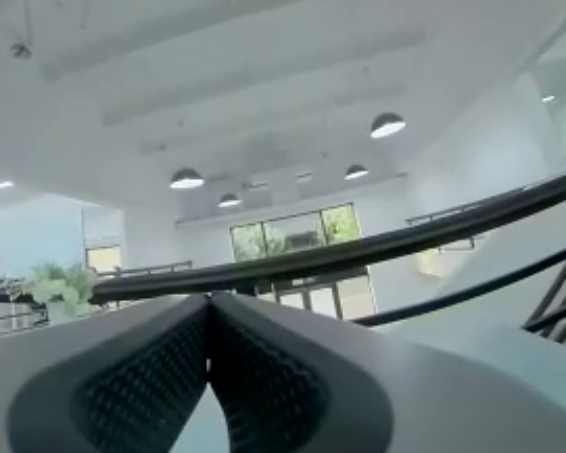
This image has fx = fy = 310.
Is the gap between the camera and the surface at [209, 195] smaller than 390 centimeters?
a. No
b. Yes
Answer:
a
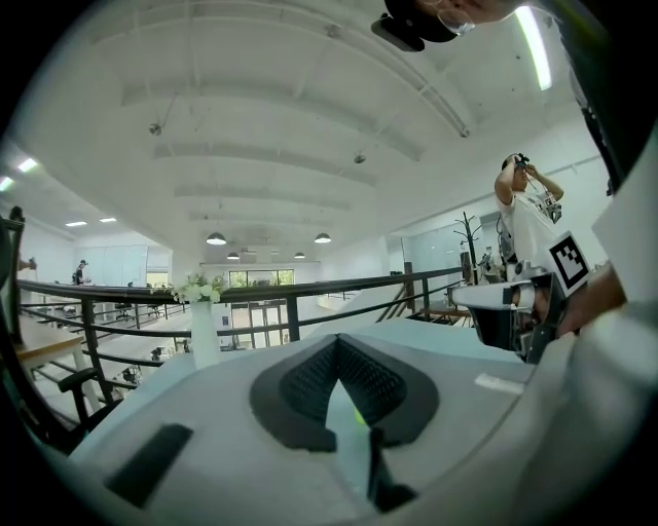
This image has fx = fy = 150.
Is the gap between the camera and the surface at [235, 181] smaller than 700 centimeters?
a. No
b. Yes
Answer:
b
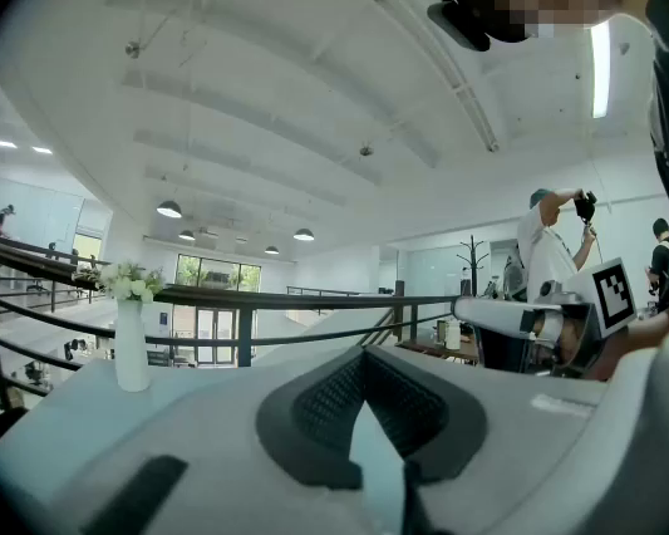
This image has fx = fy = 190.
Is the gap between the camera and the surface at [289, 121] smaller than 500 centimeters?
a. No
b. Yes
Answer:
b
